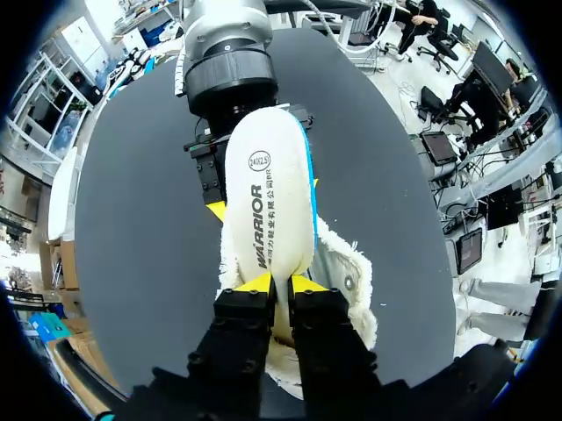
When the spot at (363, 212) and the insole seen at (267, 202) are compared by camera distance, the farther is the spot at (363, 212).
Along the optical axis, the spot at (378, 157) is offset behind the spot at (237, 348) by 17.3 cm.
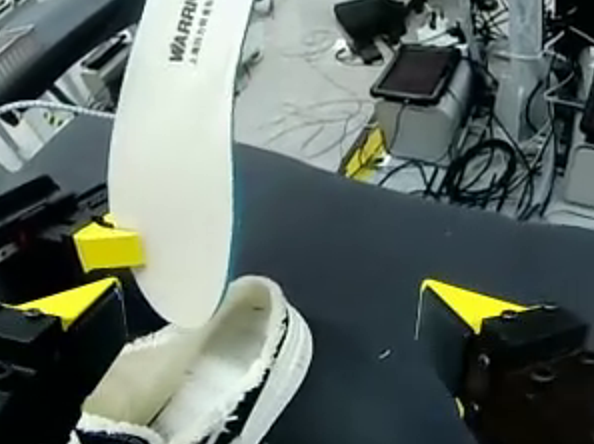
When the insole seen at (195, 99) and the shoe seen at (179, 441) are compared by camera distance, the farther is the insole.
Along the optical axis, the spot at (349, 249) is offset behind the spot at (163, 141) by 12.4 cm.
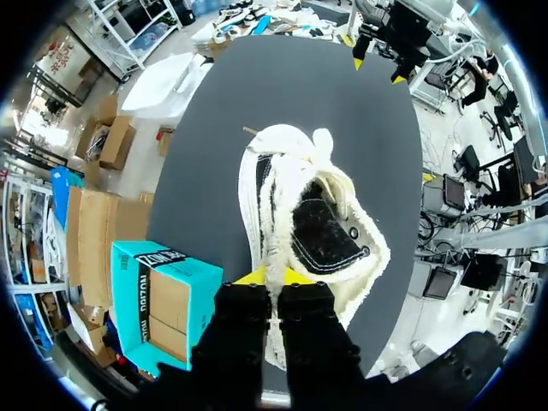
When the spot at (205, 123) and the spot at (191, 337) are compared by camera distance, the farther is the spot at (205, 123).
